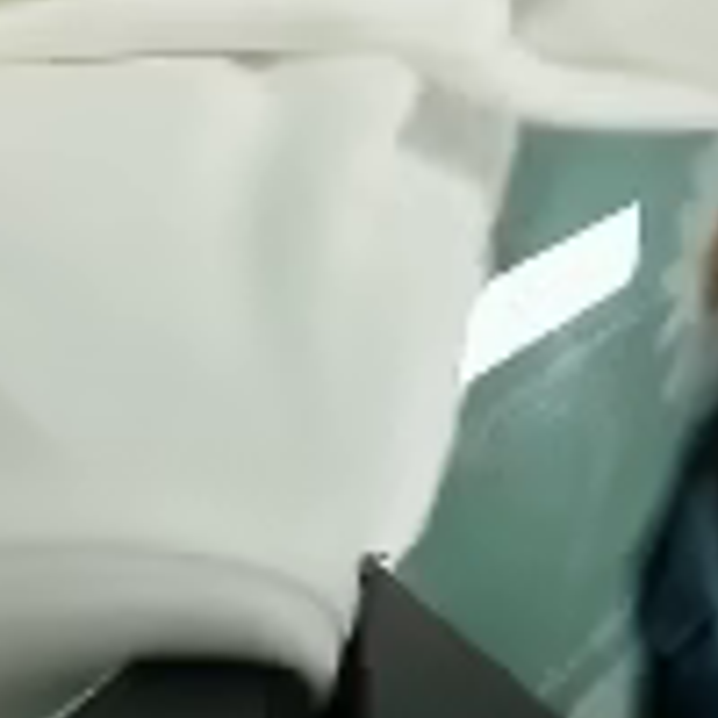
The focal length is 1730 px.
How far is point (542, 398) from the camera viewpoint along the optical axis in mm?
528

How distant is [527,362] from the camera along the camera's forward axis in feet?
1.682

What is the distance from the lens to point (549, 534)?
557 mm

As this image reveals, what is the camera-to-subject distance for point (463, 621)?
1.685 feet

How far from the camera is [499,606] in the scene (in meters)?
0.535

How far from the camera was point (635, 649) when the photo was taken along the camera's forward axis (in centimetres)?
65.0

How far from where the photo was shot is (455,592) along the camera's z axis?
1.660 feet

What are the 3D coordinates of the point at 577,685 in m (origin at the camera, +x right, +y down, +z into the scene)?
(0.077, 0.115, 0.608)

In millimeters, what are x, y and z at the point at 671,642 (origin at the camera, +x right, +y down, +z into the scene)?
(117, 107, 650)

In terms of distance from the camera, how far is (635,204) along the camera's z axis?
558mm

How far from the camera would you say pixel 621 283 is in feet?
1.853
